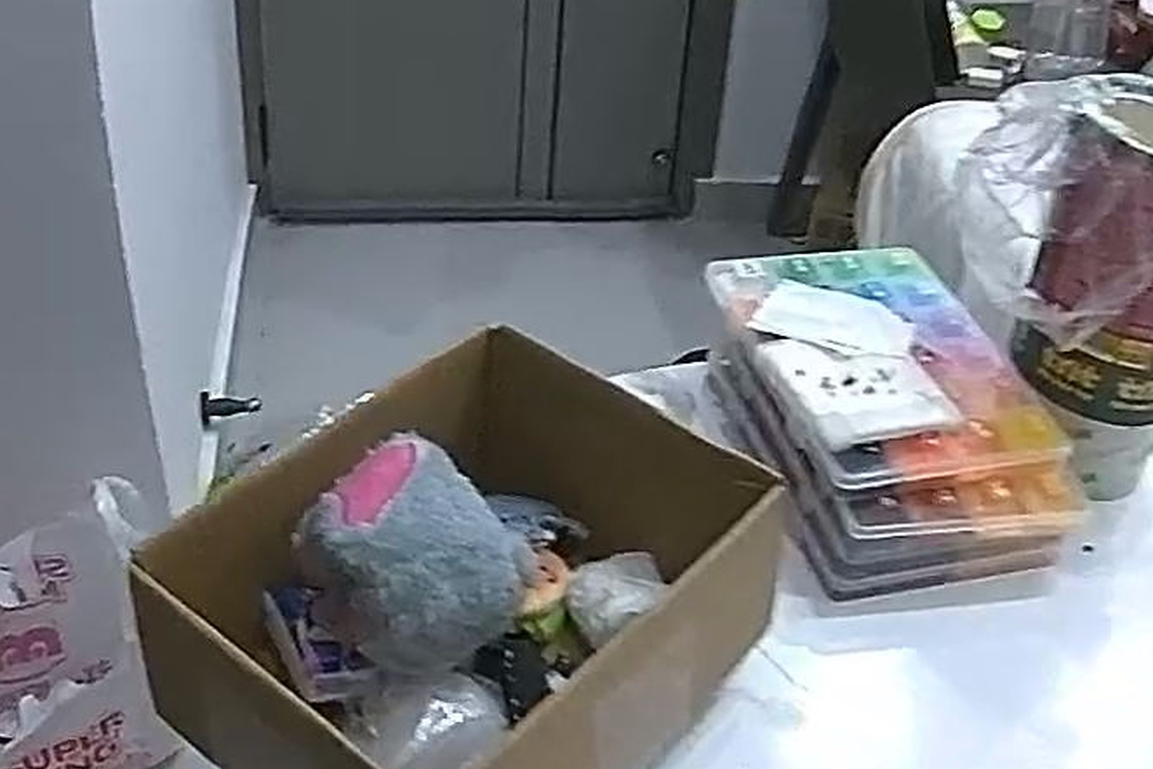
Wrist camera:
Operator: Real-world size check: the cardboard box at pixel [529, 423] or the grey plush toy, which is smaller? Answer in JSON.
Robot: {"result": "grey plush toy"}
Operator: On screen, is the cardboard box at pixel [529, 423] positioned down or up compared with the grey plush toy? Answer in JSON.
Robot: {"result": "up"}
